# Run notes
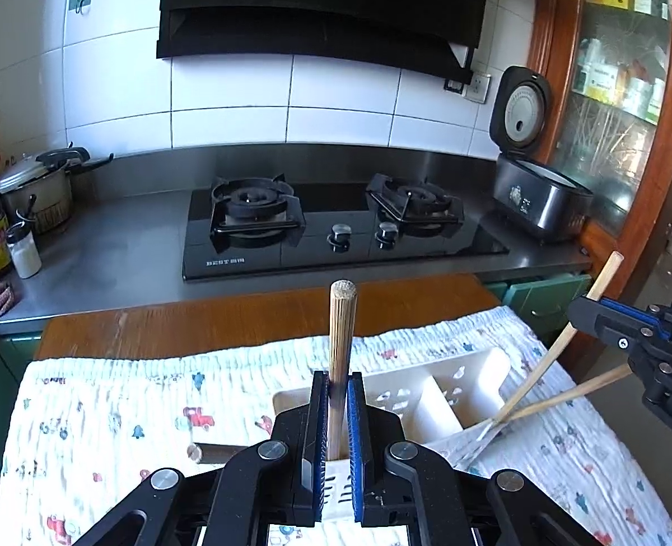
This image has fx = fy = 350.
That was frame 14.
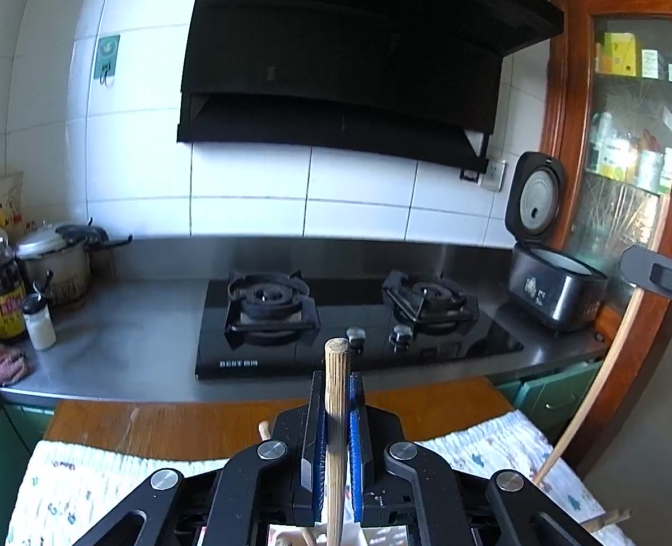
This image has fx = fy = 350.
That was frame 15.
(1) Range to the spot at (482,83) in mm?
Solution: About 856 mm
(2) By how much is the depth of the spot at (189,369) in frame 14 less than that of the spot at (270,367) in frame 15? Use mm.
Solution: 228 mm
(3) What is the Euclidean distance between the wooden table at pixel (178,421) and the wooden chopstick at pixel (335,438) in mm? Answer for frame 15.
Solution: About 445 mm
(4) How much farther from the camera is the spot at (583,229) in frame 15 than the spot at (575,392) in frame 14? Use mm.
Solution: 818 mm
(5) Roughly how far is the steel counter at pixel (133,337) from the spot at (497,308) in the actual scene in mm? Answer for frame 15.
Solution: About 974 mm
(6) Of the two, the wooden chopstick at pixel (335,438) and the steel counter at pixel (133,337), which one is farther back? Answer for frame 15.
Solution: The steel counter
